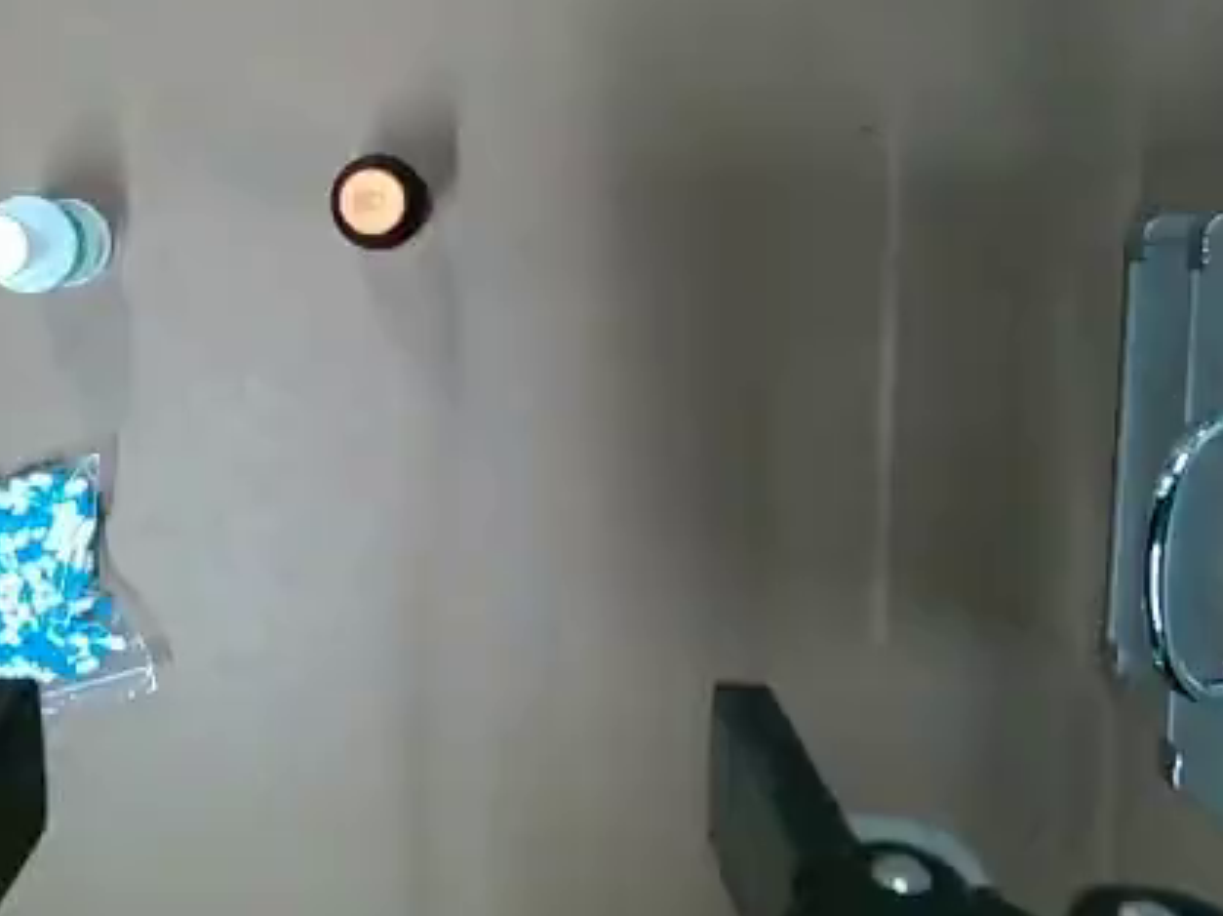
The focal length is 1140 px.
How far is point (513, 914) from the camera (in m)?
0.636
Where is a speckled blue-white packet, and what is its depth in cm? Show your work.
Location: (51, 621)
Opposite edges: (20, 471), (77, 692)
Apparent size = sqrt((77 - 20)^2 + (692 - 471)^2) = 228 px
Real size ≈ 12.8 cm
Distance = focal length * real size / apparent size = 1140 * 12.8 / 228 = 64.0 cm
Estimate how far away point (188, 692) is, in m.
0.629
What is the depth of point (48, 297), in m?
0.610
